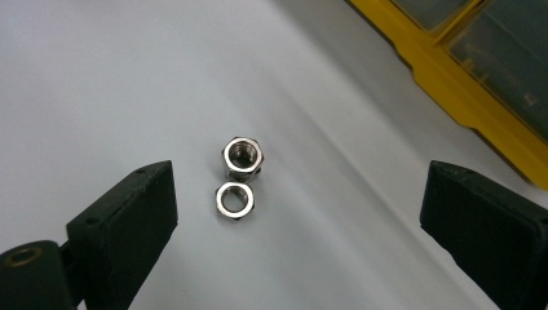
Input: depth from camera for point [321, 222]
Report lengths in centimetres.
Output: ~16.7 centimetres
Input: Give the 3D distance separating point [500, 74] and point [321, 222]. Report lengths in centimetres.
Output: ~15.6 centimetres
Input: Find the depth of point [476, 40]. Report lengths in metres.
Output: ~0.184 metres
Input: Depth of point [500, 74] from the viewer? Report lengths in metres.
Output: ~0.186 metres
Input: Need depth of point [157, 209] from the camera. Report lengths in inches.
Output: ~3.2 inches
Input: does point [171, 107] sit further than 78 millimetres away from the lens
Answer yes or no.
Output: Yes
